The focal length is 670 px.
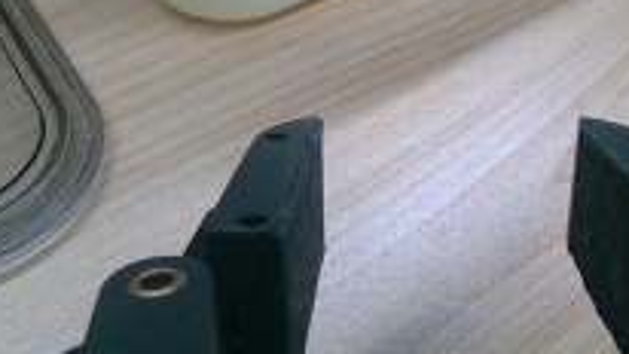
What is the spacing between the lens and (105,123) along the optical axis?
161 millimetres

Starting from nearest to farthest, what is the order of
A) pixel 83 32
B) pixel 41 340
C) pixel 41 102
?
pixel 41 340 < pixel 41 102 < pixel 83 32

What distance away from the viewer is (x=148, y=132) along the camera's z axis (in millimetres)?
159

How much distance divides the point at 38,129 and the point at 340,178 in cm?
7.0

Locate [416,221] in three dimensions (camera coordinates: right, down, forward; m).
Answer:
(0.022, 0.009, 0.143)

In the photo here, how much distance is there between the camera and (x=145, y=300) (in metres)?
0.068

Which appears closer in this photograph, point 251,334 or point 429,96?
point 251,334

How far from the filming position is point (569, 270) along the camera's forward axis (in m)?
0.135

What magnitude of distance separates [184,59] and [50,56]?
0.107 ft

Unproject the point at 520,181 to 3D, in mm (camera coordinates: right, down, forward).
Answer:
(48, 1, 149)

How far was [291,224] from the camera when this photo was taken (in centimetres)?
7.7

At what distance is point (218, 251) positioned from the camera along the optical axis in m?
0.074

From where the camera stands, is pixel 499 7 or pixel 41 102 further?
pixel 499 7

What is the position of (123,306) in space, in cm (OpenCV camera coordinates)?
(-1.8, 1.2, 6.7)

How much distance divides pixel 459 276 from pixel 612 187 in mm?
55

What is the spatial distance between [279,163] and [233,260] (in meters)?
0.018

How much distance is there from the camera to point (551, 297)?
0.432ft

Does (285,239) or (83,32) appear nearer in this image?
(285,239)

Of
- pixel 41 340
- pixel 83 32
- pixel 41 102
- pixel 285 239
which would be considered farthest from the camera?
pixel 83 32

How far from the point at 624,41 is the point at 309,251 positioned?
134 millimetres

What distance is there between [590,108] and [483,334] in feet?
0.231

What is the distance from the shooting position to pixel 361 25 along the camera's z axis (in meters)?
0.182

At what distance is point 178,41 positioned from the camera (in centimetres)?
17.8
